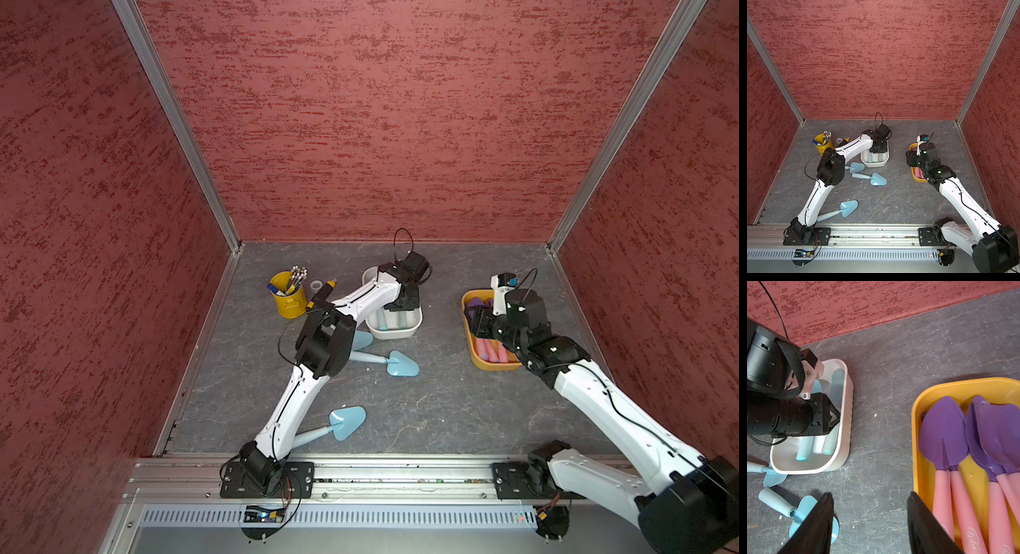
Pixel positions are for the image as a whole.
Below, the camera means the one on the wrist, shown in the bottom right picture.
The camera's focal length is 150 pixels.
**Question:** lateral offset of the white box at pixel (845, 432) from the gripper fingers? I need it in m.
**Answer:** left: 0.047

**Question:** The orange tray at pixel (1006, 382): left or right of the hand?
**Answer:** right

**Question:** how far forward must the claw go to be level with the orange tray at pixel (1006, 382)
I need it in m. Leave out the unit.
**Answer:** 0.154

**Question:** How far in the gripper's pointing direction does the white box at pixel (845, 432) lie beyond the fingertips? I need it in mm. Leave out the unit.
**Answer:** 192

